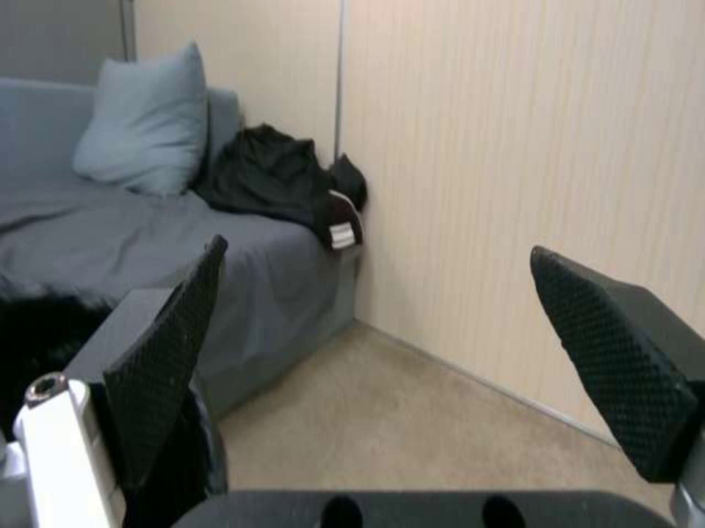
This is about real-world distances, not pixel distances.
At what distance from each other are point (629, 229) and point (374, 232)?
0.617m

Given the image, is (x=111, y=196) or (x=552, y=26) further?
(x=111, y=196)

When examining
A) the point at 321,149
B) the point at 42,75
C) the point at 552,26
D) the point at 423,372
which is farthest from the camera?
the point at 42,75

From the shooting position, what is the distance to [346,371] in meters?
0.948

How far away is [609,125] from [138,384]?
871 mm

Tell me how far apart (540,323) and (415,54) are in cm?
59.4

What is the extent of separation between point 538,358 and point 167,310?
0.906m

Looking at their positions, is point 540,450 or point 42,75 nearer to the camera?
point 540,450

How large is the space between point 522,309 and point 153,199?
3.369ft

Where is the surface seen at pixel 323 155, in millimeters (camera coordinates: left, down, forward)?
(95, -265, 1151)

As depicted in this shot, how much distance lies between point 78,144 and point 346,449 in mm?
1351

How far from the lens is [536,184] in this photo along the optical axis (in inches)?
31.41

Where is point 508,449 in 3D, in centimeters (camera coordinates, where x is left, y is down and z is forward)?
(-32.7, 29.1, 74.7)

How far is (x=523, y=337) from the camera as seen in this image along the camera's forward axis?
856 mm

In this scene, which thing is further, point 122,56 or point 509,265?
point 122,56

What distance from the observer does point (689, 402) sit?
0.218 ft

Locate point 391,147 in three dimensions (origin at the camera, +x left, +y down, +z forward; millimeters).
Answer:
(-109, -249, 1007)

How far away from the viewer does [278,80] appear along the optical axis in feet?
4.021

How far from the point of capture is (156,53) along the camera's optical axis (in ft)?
5.515

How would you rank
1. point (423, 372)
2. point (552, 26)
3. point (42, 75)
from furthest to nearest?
1. point (42, 75)
2. point (423, 372)
3. point (552, 26)

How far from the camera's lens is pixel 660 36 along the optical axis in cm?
64.4

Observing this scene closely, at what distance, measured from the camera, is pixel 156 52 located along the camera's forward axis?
167.9 centimetres

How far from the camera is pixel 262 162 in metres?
1.078
